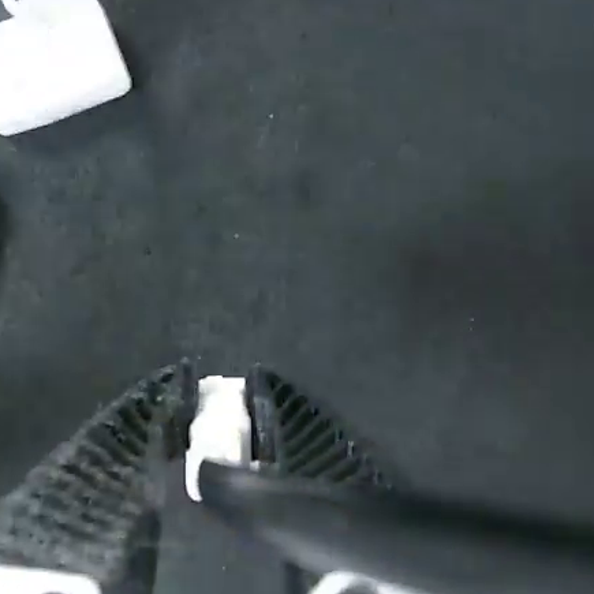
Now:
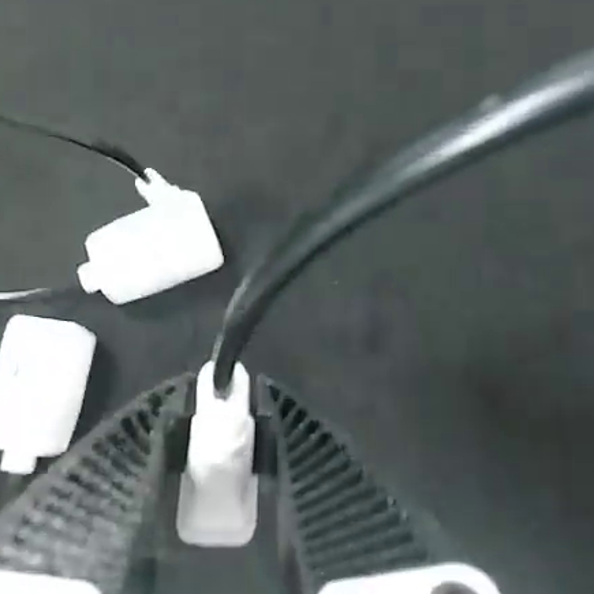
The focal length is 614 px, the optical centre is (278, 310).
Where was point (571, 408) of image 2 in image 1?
[496, 270]
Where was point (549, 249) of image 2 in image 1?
[503, 89]
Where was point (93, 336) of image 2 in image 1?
out of view
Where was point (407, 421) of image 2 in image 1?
[332, 280]
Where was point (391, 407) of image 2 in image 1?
[317, 266]
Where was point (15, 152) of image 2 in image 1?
out of view
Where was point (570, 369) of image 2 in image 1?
[502, 229]
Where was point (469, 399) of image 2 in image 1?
[397, 259]
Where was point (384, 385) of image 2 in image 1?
[311, 242]
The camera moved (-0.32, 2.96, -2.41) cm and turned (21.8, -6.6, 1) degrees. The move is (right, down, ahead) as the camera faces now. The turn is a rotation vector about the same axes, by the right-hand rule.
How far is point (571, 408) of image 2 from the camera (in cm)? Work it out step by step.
In image 1: (496, 270)
Lens distortion: small
Corrected for the turn = (496, 270) rotated by (-21.8, 6.6, -1) degrees = (595, 510)
Parallax in y = 510 - 408 = 102 px
Pixels from centre = 510 - 310 = 200 px
Depth = (focal length · move down - pixels from centre · move ahead) / parallax = (614 · 2.96 - 200 · (-2.41)) / 102 = (1817.44 - (-482)) / 102 = 2299.44 / 102 = 22.5 cm
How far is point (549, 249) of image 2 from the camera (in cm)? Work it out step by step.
In image 1: (503, 89)
Lens distortion: small
Corrected for the turn = (503, 89) rotated by (-21.8, 6.6, -1) degrees = (569, 323)
Parallax in y = 323 - 249 = 74 px
Pixels from centre = 323 - 310 = 13 px
Depth = (focal length · move down - pixels from centre · move ahead) / parallax = (614 · 2.96 - 13 · (-2.41)) / 74 = (1817.44 - (-31.33)) / 74 = 1848.77 / 74 = 25.0 cm
